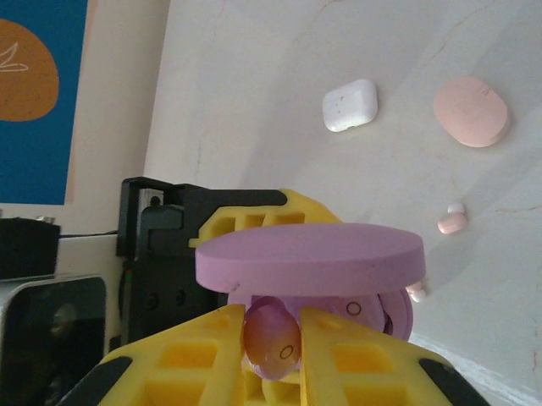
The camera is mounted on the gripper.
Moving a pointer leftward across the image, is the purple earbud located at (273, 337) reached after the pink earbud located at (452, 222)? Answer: yes
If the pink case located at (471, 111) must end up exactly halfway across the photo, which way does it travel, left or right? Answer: left
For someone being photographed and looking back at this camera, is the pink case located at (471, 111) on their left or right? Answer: left
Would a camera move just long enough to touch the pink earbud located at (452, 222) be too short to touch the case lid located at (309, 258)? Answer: no
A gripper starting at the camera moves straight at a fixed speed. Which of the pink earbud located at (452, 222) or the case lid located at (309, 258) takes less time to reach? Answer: the case lid
